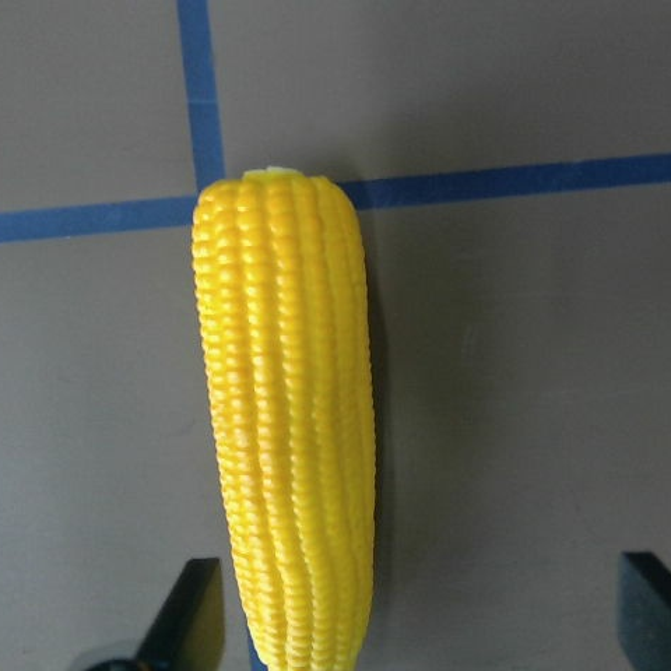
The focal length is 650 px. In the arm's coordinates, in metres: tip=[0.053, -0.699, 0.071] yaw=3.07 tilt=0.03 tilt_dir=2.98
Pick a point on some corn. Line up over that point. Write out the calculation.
Corn: pixel (285, 420)
Spot straight below the gripper: (394, 480)
Gap right in the picture ~ -0.032 m
Gap up in the picture ~ 0.034 m
Picture right, in the arm's axes = (cos(yaw), sin(yaw)) = (cos(3.07), sin(3.07)) = (-0.997, 0.072)
Picture up, in the arm's axes = (-sin(yaw), cos(yaw)) = (-0.072, -0.997)
Move = gap right * picture right + gap up * picture up = -0.032 * (-0.997, 0.072) + 0.034 * (-0.072, -0.997) = (0.029, -0.036) m
New position = tip + move = (0.053, -0.699) + (0.029, -0.036) = (0.082, -0.735) m
Distance to move = sqrt(0.029**2 + (-0.036)**2) = 0.046 m
Lined up before the move (within 0.02 m)? 0.046 >= 0.02, so no
